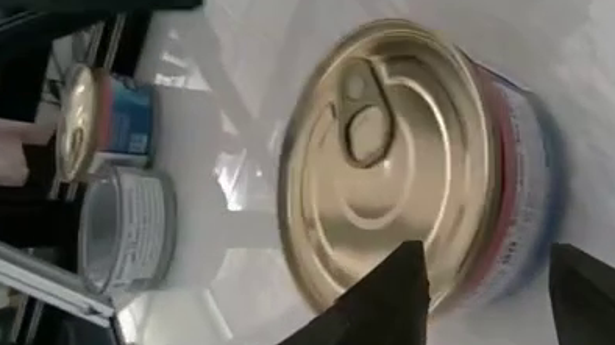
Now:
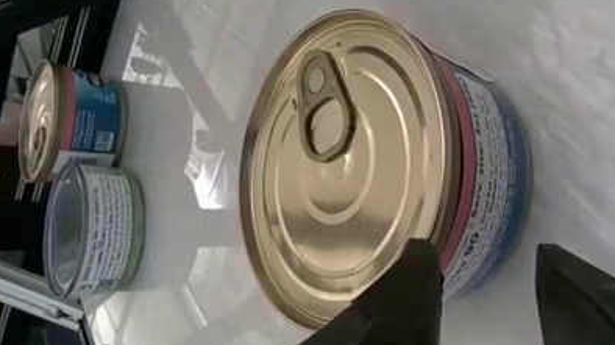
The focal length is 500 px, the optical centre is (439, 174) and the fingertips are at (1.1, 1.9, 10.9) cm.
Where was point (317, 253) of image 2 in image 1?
[354, 257]
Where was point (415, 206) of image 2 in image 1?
[456, 215]
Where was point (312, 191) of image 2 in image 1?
[350, 196]
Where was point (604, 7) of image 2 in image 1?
out of view
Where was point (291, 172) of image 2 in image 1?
[328, 176]
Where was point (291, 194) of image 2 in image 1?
[328, 198]
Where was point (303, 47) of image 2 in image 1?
[343, 54]
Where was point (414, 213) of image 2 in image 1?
[454, 221]
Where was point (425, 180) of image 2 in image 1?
[466, 190]
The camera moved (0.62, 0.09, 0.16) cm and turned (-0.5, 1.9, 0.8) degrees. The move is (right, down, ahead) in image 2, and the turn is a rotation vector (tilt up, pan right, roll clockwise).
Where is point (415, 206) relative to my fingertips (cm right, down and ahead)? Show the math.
Match in image 1: (456, 215)
Lens distortion: small
Without the rotation = (456, 215) rotated by (0.5, -1.9, -0.8) degrees = (440, 210)
Parallax in x = 440 − 415 = 25 px
Pixels from centre = 440 − 439 = 1 px
Depth = (focal length × move right − pixels from centre × move ahead) / parallax = (500 × 0.62 − 1 × 0.16) / 25 = (310 − 0.16) / 25 = 309.84 / 25 = 12.4 cm
Right of the camera = (x − centre x) × depth / focal length = (415 − 439) × 12.4 / 500 = -0.6 cm
Down from the camera = (y − centre y) × depth / focal length = (206 − 174) × 12.4 / 500 = 0.8 cm
Offset = (right, down, depth) − fingertips = (-0.6, 0.8, 12.4) − (1.1, 1.9, 10.9) = (-1.7, -1.1, 1.5) cm
Is that point where the fingertips would close? no
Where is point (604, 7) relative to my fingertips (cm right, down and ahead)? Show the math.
Match in image 1: out of view, so can't triangulate
Depth by eye ≈ 13.5 cm
Right of the camera = (x − centre x) × depth / focal length = (604 − 439) × 13.5 / 500 = 4.5 cm
Down from the camera = (y − centre y) × depth / focal length = (7 − 174) × 13.5 / 500 = -4.5 cm
Offset = (right, down, depth) − fingertips = (4.5, -4.5, 13.5) − (1.1, 1.9, 10.9) = (3.4, -6.4, 2.6) cm
Is that point where the fingertips would close? no
